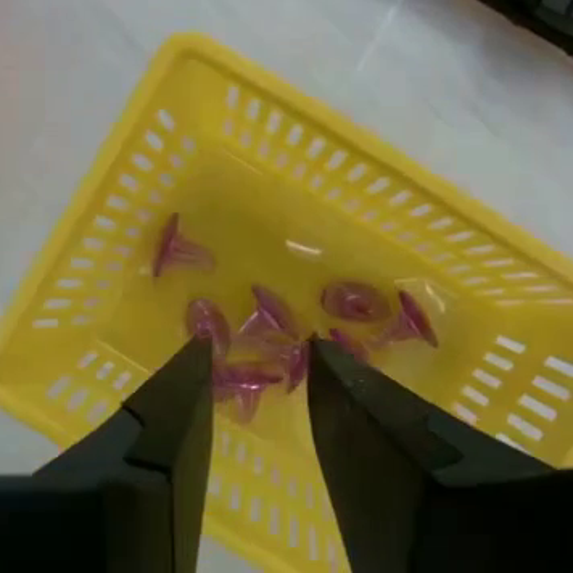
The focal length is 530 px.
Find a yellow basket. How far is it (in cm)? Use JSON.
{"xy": [81, 316], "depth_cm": 17.7}
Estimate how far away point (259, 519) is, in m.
0.157
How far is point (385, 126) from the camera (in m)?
0.192
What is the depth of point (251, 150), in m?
0.183
